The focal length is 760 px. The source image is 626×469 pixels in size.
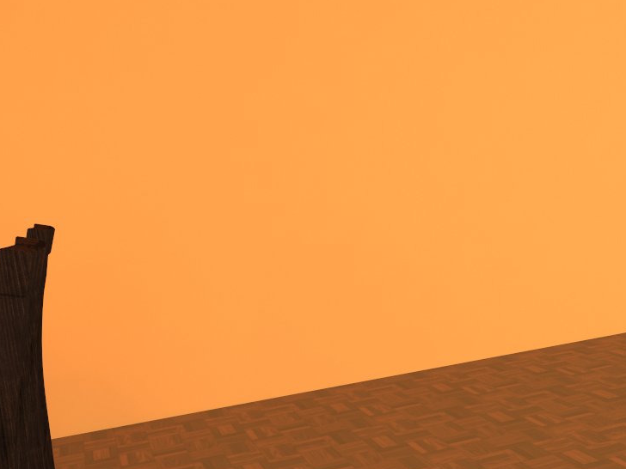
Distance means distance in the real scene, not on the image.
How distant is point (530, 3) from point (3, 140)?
85.8 inches

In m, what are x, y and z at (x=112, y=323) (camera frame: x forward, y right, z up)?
(2.79, -0.73, -0.32)

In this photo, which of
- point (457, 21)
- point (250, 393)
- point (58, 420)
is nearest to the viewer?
point (58, 420)

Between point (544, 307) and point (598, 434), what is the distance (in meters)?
1.14

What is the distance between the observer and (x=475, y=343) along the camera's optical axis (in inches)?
128

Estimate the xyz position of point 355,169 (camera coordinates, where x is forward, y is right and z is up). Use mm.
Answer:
(3043, 170, 258)

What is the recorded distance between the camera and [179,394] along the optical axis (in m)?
2.87

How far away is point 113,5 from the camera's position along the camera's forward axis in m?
2.74

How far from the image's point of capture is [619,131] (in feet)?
11.2

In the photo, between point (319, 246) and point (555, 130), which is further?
point (555, 130)

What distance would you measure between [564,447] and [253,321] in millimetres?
1265

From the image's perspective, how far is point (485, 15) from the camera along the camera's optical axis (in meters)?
3.19

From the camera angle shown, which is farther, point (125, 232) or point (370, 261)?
point (370, 261)

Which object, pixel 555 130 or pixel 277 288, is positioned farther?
pixel 555 130

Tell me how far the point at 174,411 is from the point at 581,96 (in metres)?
2.18

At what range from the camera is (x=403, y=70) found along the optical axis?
10.1 feet

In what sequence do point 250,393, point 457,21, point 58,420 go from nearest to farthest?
1. point 58,420
2. point 250,393
3. point 457,21

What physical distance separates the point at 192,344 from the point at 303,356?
441 millimetres

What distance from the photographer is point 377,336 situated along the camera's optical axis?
310cm

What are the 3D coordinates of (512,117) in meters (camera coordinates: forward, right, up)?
(3.25, 0.85, 0.50)

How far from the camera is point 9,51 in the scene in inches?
104

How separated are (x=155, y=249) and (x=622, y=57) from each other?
2226 mm

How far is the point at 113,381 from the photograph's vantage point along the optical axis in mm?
2796
